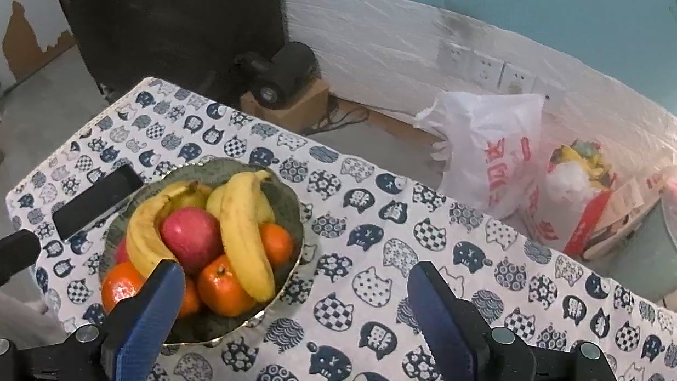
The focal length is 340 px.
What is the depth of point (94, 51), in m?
0.761
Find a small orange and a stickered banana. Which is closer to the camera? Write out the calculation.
Small orange: pixel (276, 238), depth ≈ 32.7 cm
Stickered banana: pixel (239, 230), depth ≈ 29.7 cm
Comparison: 29.7 < 32.7
Answer: stickered banana
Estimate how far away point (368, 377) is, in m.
0.269
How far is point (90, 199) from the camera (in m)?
0.457
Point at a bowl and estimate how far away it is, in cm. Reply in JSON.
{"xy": [200, 329], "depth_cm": 32.6}
